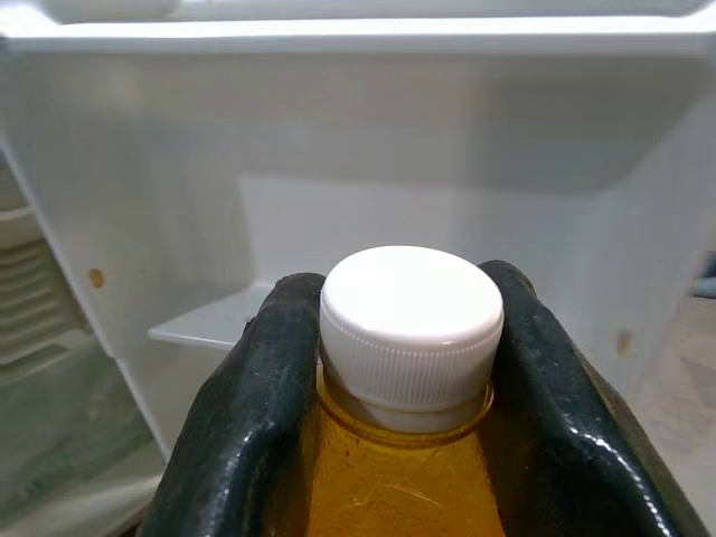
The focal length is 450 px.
Q1. The spot at pixel (483, 128) — depth?
A1. It's about 24.6 cm away.

Q2. So how far away from us is the spot at pixel (420, 255) in this picture?
A2. I'd say 8.1 cm.

Q3. Order the spot at pixel (467, 499) and the spot at pixel (543, 229) by distance to the camera: which is closest?
A3. The spot at pixel (467, 499) is nearer.

Q4. I'm checking: the spot at pixel (519, 348) further than 2.9 cm from the camera? (Y/N)
A4. Y

Q5. Please give distance of the spot at pixel (391, 453) from the spot at pixel (543, 229).
A5. Looks like 23.3 cm.

Q6. Depth of the spot at pixel (394, 342) from the viewer?
A6. 6.1 cm or so.

